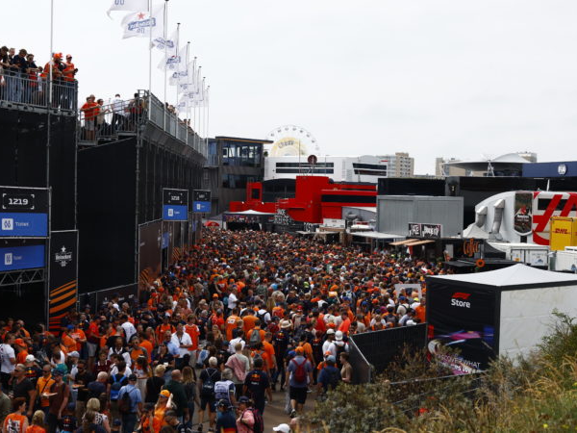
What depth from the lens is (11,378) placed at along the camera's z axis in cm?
1173

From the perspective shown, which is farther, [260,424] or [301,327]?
[301,327]

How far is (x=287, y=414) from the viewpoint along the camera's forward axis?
493 inches

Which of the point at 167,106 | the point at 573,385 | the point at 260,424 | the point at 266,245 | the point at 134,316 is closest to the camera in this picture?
the point at 573,385

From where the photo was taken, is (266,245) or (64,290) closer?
(64,290)

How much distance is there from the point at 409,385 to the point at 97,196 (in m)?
14.2

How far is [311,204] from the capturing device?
66.2m

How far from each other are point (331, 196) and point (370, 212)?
5.09 meters

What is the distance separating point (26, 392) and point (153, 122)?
614 inches

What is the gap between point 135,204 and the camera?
2261cm

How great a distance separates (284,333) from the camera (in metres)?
14.4

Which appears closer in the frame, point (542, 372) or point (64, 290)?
point (542, 372)

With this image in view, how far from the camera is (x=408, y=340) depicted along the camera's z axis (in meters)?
13.7

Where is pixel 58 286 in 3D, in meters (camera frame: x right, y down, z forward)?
(-6.03, 1.83, 18.67)

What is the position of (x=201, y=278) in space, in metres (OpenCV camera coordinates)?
(-2.84, 2.02, 23.34)

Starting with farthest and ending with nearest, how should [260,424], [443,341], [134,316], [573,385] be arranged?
[134,316] > [443,341] > [260,424] > [573,385]

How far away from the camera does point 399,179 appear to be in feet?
192

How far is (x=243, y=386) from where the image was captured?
37.9 ft

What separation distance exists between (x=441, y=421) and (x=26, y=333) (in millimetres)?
8520

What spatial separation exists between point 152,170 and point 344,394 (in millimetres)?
18004

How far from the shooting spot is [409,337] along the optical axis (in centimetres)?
1375

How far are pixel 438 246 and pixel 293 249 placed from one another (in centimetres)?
826

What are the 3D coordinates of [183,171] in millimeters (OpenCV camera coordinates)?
(-5539, -2350, 37655)
